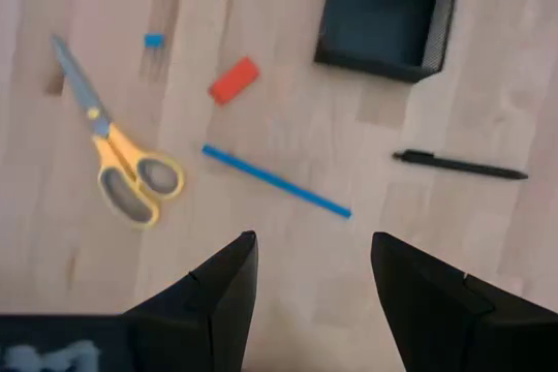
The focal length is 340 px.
How far is it, along the gripper's heading, from the fingertips to the black pen? I need it in mm.
223 mm
From the wrist camera, does the black pen show up left or right of the gripper?
Right
